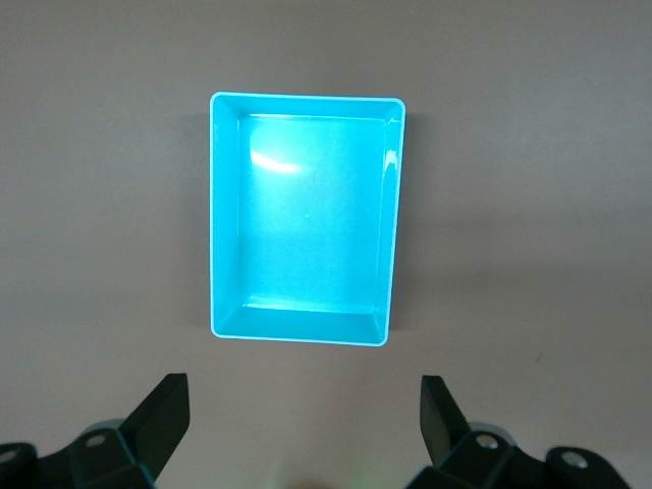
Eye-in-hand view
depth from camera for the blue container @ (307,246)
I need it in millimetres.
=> Close to 618 millimetres.
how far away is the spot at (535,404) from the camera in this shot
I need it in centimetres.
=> It's about 65.8 centimetres away.
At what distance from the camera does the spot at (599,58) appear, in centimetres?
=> Maybe 56.0 centimetres.
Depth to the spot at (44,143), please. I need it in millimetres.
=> Around 598 millimetres.
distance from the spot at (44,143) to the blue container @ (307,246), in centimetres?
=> approx 43.1 centimetres
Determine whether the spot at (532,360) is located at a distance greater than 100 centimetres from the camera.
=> no
